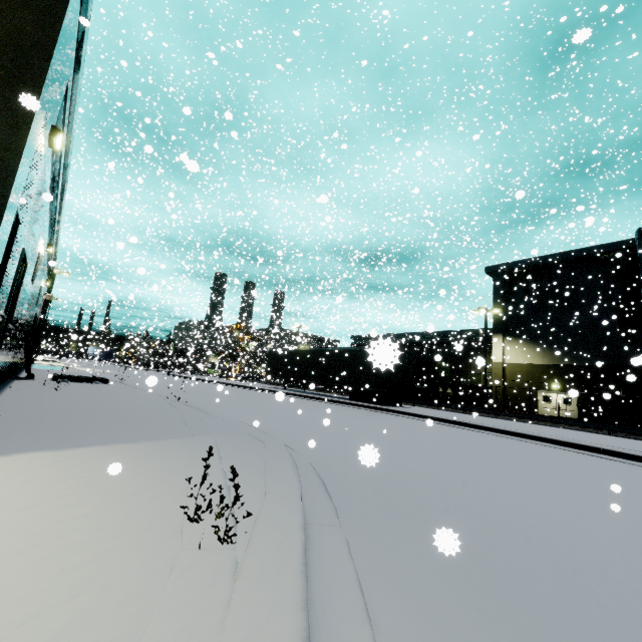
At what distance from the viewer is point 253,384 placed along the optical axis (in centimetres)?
3397

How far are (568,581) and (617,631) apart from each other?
1.72ft

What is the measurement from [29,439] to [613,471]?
11097 mm

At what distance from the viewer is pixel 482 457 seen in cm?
741

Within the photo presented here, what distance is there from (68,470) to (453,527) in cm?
385

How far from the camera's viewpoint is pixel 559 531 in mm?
3523

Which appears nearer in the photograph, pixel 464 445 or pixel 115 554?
pixel 115 554

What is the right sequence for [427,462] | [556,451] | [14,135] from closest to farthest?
[14,135], [427,462], [556,451]

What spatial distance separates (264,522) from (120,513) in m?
1.04

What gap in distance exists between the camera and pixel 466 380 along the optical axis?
3809 cm

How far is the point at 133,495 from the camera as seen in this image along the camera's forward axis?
106 inches

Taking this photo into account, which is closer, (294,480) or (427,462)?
(294,480)

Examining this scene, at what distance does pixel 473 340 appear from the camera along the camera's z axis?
1768 inches

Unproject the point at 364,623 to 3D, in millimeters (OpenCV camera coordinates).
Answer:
(238, 1648, 1749)

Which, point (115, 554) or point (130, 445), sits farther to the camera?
point (130, 445)

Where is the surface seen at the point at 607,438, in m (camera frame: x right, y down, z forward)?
(11.55, 4.75, 12.95)

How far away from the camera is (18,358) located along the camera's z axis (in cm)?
1420

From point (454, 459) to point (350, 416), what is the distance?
23.8 feet

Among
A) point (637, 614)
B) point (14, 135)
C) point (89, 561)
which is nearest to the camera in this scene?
point (89, 561)

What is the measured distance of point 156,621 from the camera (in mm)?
1346

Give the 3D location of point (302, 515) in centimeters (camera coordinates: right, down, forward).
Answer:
(-15, 156, 258)

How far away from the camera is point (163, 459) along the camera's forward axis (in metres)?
3.73

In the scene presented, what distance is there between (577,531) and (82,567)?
15.3ft
